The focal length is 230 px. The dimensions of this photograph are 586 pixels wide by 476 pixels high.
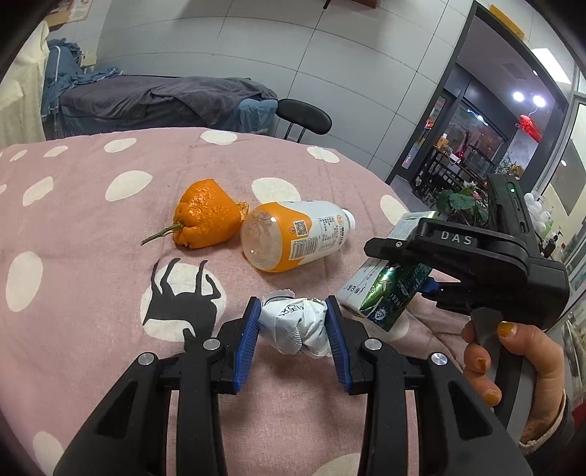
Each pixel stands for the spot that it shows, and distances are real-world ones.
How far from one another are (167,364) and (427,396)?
0.312ft

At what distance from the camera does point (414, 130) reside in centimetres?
100.8

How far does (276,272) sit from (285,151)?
0.26 metres

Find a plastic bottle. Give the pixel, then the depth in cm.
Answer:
(293, 235), 17.4 cm

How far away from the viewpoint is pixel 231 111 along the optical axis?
0.66 metres

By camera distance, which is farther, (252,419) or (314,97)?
(314,97)

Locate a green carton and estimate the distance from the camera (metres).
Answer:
(385, 292), 0.160 metres

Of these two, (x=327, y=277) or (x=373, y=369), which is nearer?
(x=373, y=369)

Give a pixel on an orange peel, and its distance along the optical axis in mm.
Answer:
[205,216], 176 mm

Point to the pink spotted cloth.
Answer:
[91,234]

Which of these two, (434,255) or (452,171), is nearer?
(434,255)

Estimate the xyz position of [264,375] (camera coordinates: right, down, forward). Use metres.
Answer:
(-0.019, 0.084, 0.129)

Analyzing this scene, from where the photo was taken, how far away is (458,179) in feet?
10.93

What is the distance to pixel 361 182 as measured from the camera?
0.36 meters

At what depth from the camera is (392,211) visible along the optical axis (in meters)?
0.33

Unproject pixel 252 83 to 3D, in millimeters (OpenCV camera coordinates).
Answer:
(-182, -724, 799)

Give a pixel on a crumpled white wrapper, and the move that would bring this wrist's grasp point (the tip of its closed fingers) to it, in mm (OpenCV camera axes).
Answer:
(293, 326), offset (0, 7, -19)

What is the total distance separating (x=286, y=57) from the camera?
36.91 inches

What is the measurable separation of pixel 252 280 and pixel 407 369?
14.4cm

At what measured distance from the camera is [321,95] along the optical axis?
3.433 feet

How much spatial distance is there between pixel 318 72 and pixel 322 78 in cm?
4.6

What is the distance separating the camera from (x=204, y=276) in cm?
16.9
